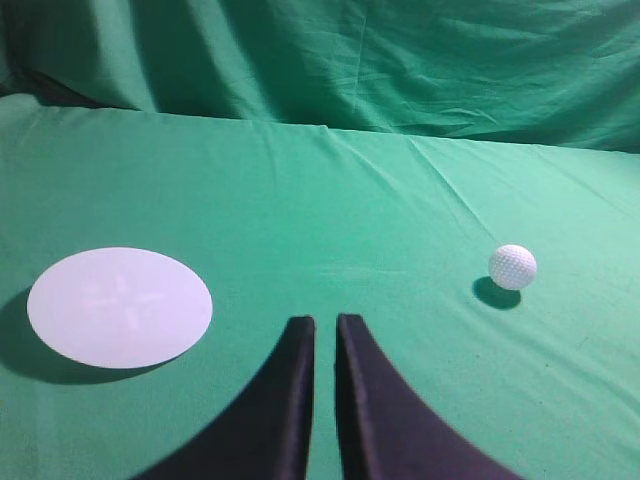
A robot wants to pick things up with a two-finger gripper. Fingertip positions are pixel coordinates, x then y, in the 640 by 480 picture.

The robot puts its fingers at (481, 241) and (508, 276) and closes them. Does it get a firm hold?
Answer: No

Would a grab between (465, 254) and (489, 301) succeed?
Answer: No

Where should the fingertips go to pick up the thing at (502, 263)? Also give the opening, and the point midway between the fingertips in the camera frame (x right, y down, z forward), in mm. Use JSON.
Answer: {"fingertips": [[473, 265], [541, 294]], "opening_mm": 60, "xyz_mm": [165, 50, 439]}

